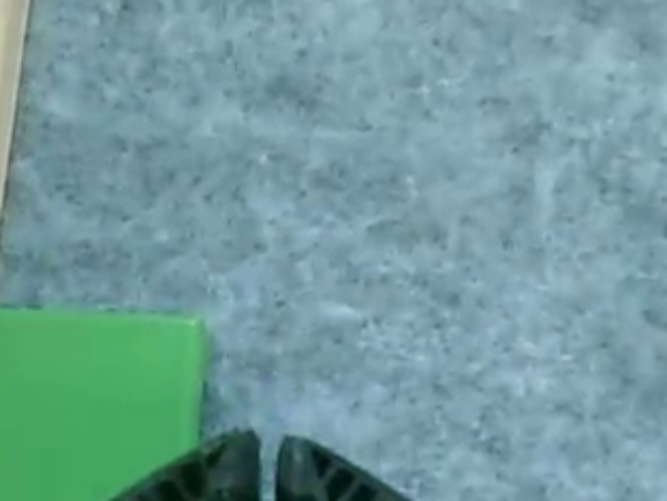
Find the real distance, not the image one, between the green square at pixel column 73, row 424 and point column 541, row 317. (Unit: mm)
76
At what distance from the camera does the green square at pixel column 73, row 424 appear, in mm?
143
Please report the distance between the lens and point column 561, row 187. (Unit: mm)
166
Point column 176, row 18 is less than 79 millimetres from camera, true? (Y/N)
N.
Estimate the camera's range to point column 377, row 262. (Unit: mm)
161
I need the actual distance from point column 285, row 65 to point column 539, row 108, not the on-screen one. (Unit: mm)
46
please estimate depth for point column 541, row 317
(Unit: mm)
158
